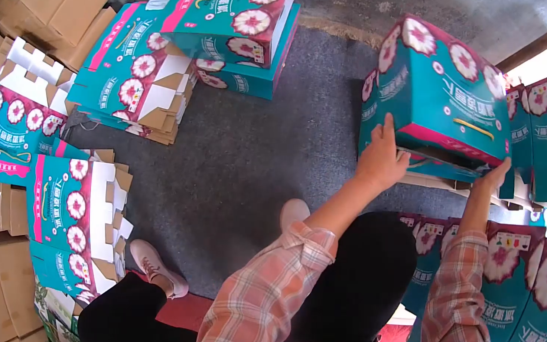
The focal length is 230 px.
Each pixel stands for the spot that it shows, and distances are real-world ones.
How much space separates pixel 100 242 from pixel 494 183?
109.1 cm

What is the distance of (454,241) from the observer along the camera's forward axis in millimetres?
310

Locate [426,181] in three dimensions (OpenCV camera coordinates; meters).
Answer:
(0.462, 0.034, 0.581)

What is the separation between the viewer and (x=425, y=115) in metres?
0.303

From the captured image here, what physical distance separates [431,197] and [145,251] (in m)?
1.051

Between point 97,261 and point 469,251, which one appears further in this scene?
point 97,261

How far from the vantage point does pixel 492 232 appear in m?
0.265

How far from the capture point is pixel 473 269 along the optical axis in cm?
24.1

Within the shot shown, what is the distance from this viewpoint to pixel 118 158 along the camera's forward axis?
0.735 m

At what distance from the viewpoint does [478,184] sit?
316mm

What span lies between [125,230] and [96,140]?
0.406 metres

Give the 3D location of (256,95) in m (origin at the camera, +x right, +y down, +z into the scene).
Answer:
(-0.058, -0.249, 0.731)

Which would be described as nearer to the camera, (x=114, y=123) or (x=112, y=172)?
(x=112, y=172)

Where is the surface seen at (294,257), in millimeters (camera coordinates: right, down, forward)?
(23, 98, 248)

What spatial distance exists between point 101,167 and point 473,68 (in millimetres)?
1091

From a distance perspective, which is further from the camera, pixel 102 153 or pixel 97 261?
pixel 102 153

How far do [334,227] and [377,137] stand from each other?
0.598ft

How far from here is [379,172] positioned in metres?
0.315

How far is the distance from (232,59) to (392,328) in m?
1.100

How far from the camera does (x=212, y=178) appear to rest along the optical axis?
28.48 inches

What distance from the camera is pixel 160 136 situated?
0.712m
